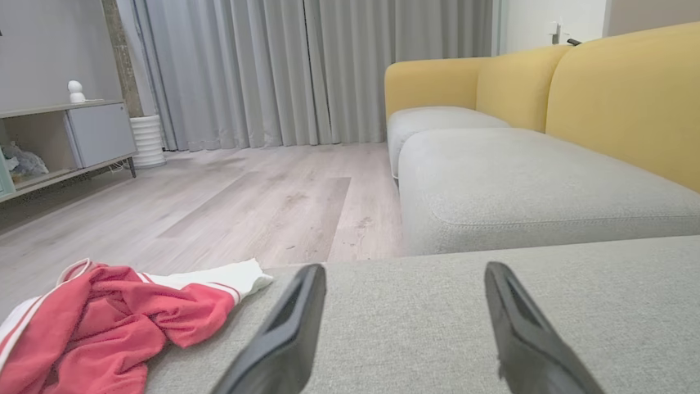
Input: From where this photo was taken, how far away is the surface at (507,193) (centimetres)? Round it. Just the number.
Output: 71
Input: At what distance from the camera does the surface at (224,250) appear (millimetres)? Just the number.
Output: 1522
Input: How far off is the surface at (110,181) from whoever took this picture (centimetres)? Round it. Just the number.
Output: 281
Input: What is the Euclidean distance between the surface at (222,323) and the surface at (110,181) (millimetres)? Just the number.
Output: 2869
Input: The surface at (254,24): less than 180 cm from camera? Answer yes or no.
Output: No
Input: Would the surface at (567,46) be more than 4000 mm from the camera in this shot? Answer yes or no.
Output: No
